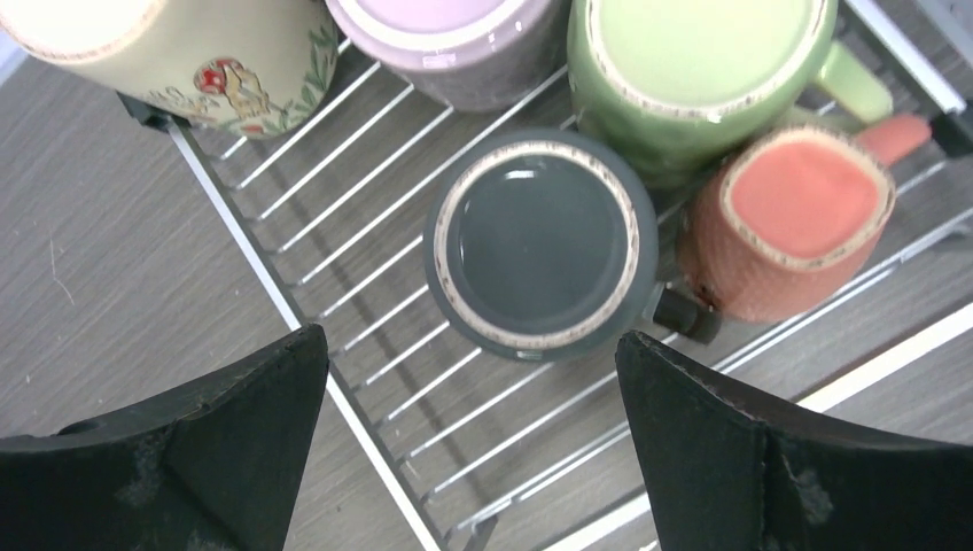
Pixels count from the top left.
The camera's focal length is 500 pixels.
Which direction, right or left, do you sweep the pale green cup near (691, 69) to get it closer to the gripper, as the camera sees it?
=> left
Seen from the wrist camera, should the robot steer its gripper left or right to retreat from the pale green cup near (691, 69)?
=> left
